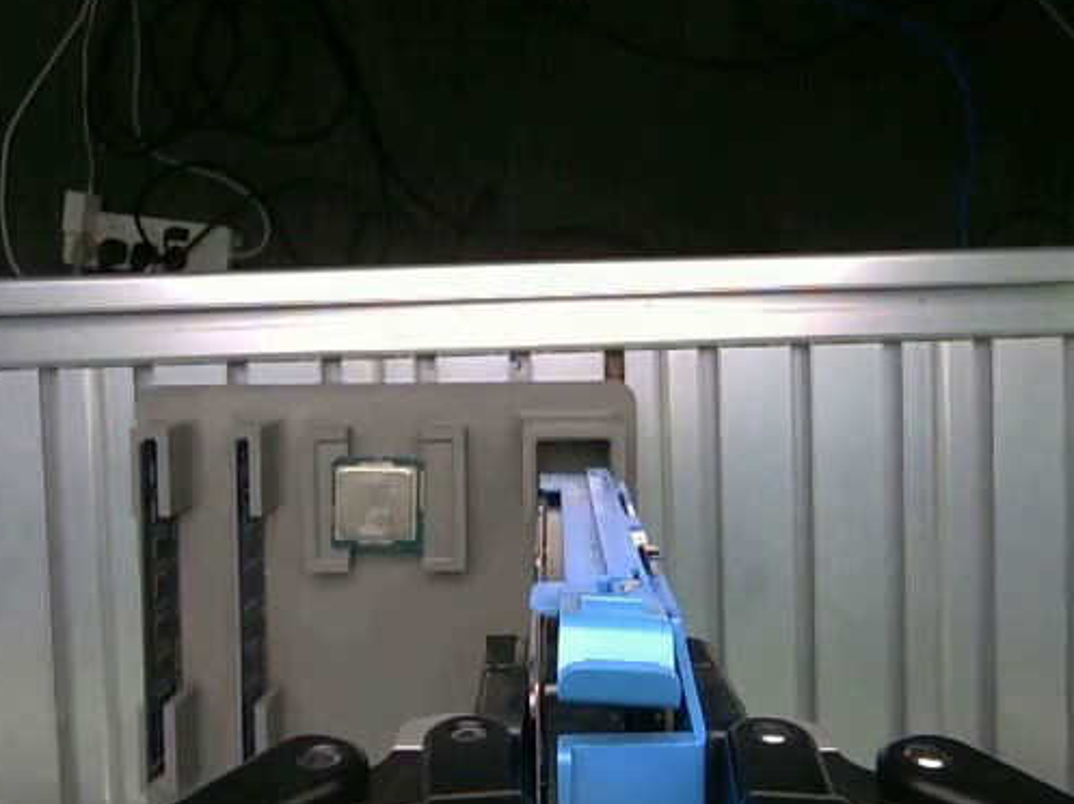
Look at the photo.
how wide would u say the processor chip is
Measure in inches.
1.3 inches
Estimate the distance between the camera and the processor chip. Measure in inches.
13.5 inches
